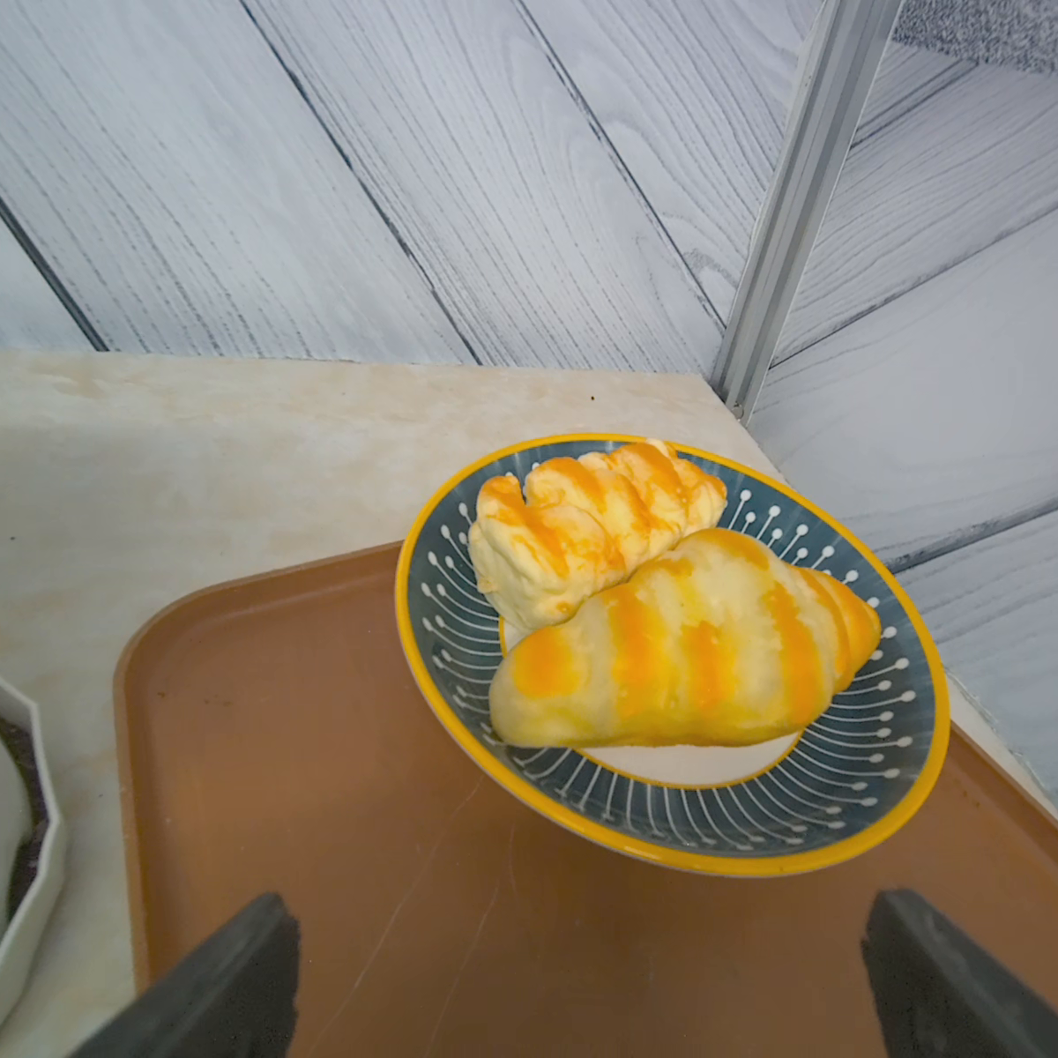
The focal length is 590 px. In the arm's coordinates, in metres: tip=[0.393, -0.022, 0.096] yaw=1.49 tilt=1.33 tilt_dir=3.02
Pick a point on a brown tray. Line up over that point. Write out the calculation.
Brown tray: pixel (486, 935)
Going straight down, the gripper lands at: (540, 1043)
Error right in the picture ≈ -0.017 m
Error up in the picture ≈ 0.022 m
Picture right, in the arm's axes = (cos(yaw), sin(yaw)) = (cos(1.49), sin(1.49)) = (0.081, 0.997)
Picture up, in the arm's axes = (-sin(yaw), cos(yaw)) = (-0.997, 0.081)
Move = error right × picture right + error up × picture up = -0.017 × (0.081, 0.997) + 0.022 × (-0.997, 0.081) = (-0.023, -0.015) m
Goal = tip + move = (0.393, -0.022) + (-0.023, -0.015) = (0.370, -0.037) m
Length of the move = √((-0.023)² + (-0.015)²) = 0.027 m
Lined up before the move (within 0.02 m)? 0.027 ≥ 0.02, so no
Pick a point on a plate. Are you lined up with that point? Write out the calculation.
Plate: pixel (786, 806)
Going straight down, the gripper lands at: (540, 1043)
Error right in the picture ≈ 0.070 m
Error up in the picture ≈ 0.054 m
Picture right, in the arm's axes = (cos(yaw), sin(yaw)) = (cos(1.49), sin(1.49)) = (0.081, 0.997)
Picture up, in the arm's axes = (-sin(yaw), cos(yaw)) = (-0.997, 0.081)
Move = error right × picture right + error up × picture up = 0.070 × (0.081, 0.997) + 0.054 × (-0.997, 0.081) = (-0.048, 0.074) m
Goal = tip + move = (0.393, -0.022) + (-0.048, 0.074) = (0.345, 0.052) m
Length of the move = √((-0.048)² + 0.074²) = 0.088 m
Lined up (within 0.02 m)? 0.088 ≥ 0.02, so no
